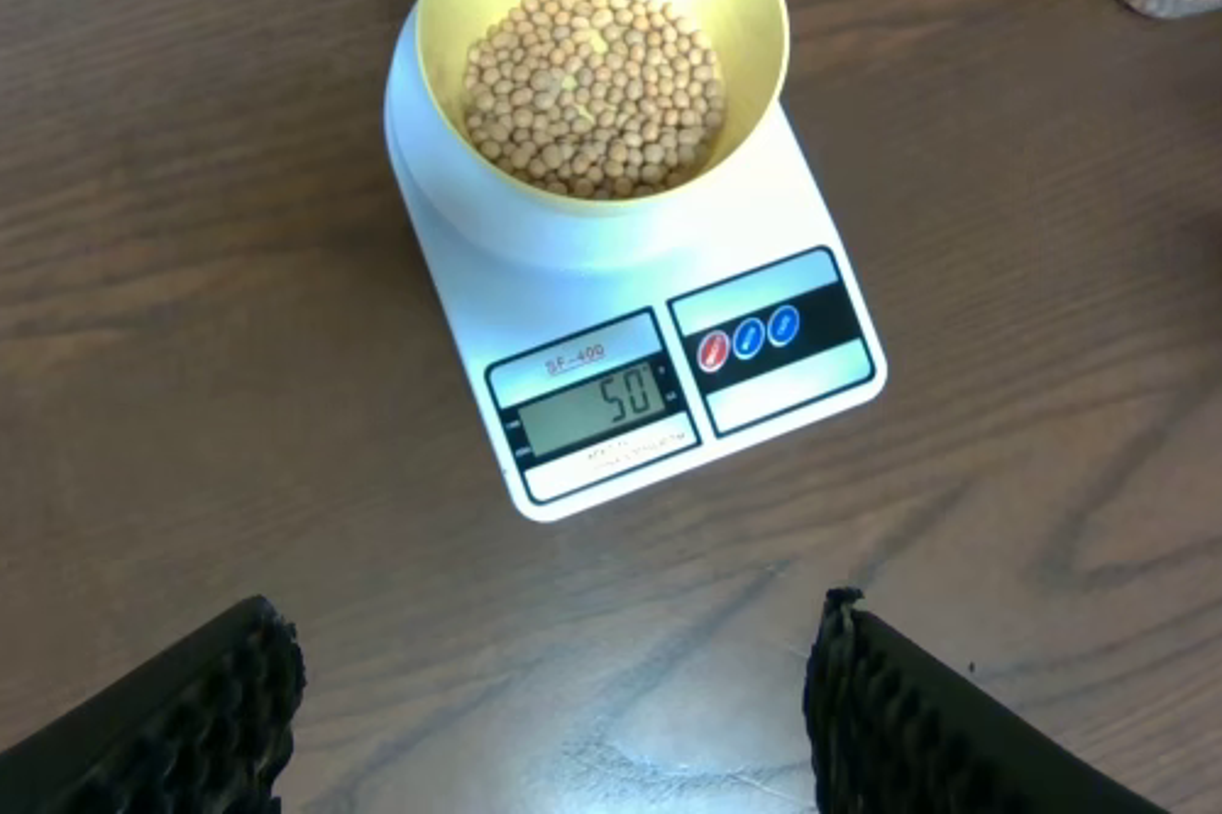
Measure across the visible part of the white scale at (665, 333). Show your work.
True size ≈ 15.0 cm
Edges: (437, 286), (800, 149)
Size in the image = √((800 - 437)² + (286 - 149)²) = 388 px
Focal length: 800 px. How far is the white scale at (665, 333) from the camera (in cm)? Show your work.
Distance = focal length × true size / size in the image = 800 × 15.0 / 388 = 30.9 cm
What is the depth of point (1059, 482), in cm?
31.1
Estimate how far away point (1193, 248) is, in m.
0.329
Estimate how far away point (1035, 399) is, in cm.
31.6
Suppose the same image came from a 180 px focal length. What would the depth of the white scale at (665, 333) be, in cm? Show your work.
Distance = focal length × true size / size in the image = 180 × 15.0 / 388 = 7.0 cm
